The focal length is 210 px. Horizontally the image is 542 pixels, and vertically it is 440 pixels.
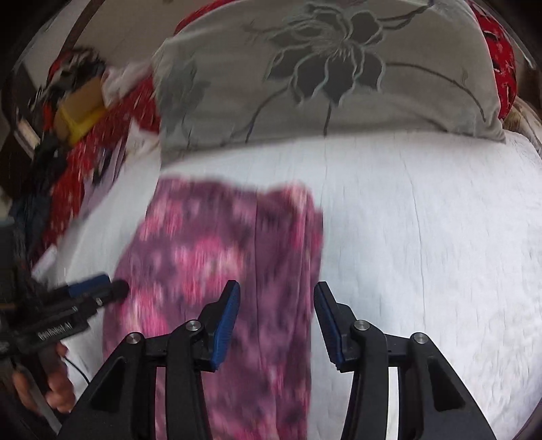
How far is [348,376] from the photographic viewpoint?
11.8cm

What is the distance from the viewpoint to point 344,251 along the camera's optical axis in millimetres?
169

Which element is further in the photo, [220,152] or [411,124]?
[220,152]

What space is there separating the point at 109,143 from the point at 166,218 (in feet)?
2.040

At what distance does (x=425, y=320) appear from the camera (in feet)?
0.381

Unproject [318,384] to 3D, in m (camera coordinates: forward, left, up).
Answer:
(0.122, -0.034, -0.116)

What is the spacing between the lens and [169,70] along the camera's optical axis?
0.775ft

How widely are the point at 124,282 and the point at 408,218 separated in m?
0.278

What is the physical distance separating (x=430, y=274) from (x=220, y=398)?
190mm

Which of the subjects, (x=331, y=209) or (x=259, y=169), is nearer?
(x=331, y=209)

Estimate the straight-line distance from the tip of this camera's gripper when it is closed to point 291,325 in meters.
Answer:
0.030

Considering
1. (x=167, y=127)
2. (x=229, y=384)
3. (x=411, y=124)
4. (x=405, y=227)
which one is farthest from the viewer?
(x=167, y=127)

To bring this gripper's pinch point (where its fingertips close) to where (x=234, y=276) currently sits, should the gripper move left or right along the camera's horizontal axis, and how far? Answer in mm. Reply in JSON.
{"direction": "left", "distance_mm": 33}

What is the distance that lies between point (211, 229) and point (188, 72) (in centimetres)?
25.6

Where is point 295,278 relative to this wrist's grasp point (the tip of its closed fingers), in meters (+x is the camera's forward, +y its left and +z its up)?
(0.020, -0.015, 0.001)

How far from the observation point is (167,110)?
0.281 m

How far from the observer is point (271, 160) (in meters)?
0.258

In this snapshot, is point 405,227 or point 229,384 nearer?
point 229,384

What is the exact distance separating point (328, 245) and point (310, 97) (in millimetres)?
178

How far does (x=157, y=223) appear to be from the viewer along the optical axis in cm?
20.4

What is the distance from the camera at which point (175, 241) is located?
186mm

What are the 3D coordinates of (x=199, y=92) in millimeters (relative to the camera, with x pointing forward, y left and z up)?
(247, 112, 205)

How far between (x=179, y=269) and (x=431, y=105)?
328mm

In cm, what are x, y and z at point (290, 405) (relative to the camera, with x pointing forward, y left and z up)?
(10.3, -1.1, -11.8)

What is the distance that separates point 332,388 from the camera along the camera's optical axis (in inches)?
4.62

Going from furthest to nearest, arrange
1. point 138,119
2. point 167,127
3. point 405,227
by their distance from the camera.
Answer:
point 138,119 > point 167,127 > point 405,227

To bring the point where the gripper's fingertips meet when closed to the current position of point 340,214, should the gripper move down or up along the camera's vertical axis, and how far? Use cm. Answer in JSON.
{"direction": "up", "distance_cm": 5.1}
